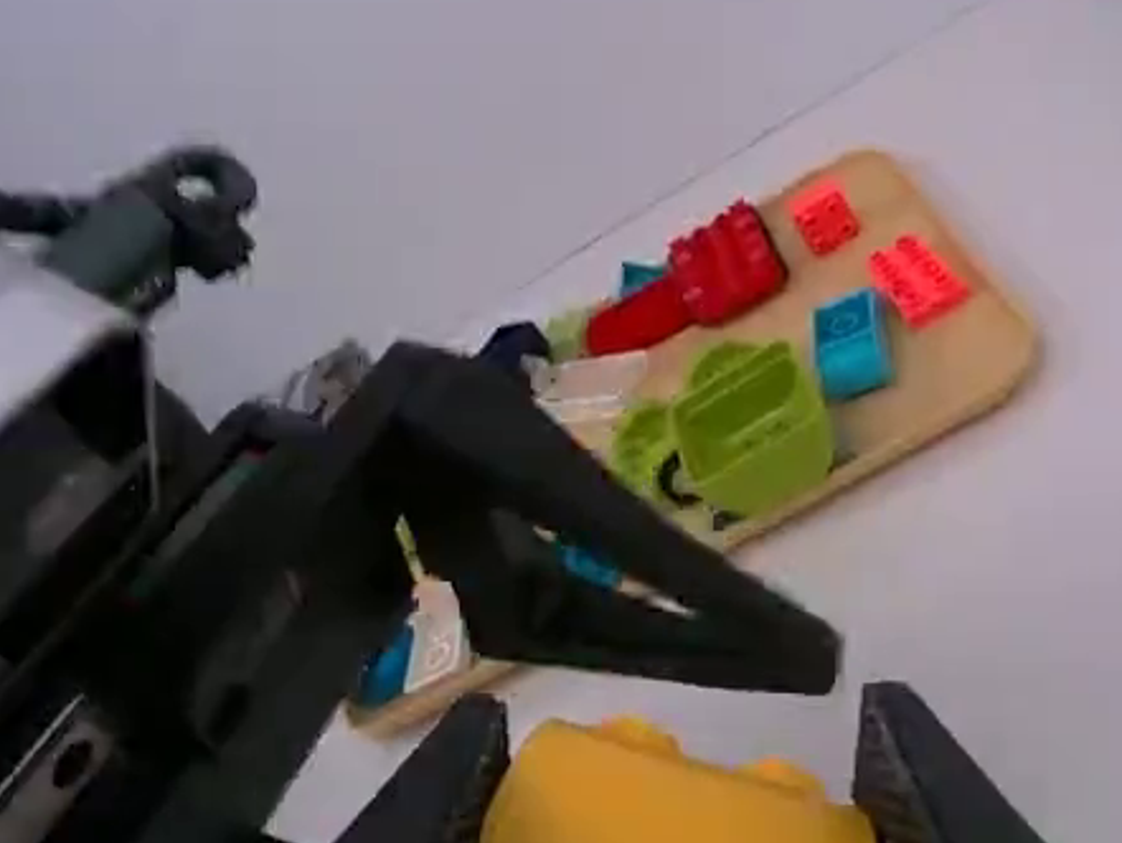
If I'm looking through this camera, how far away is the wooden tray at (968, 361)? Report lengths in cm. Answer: about 44.5 cm
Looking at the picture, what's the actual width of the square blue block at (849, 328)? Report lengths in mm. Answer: about 33 mm
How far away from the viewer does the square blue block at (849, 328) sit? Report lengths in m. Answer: about 0.475 m
